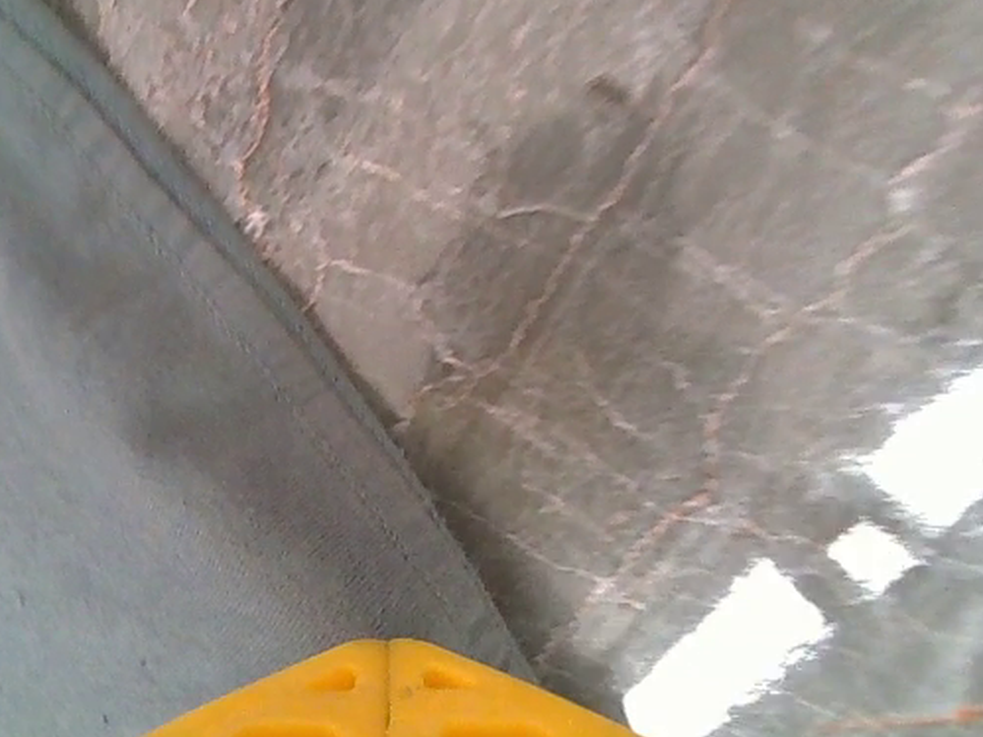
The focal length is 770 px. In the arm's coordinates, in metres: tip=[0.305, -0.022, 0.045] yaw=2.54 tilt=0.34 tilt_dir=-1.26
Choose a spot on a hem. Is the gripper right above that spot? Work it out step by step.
Hem: pixel (347, 456)
Spot straight below the gripper: (446, 563)
Error right in the image ≈ -0.016 m
Error up in the image ≈ 0.017 m
Image right, in the arm's axes = (cos(yaw), sin(yaw)) = (cos(2.54), sin(2.54)) = (-0.824, 0.566)
Image up, in the arm's axes = (-sin(yaw), cos(yaw)) = (-0.566, -0.824)
Move = error right × image right + error up × image up = -0.016 × (-0.824, 0.566) + 0.017 × (-0.566, -0.824) = (0.004, -0.023) m
Target = tip + move = (0.305, -0.022) + (0.004, -0.023) = (0.309, -0.045) m
Distance to move = √(0.004² + (-0.023)²) = 0.023 m
Lined up (within 0.02 m)? 0.023 ≥ 0.02, so no
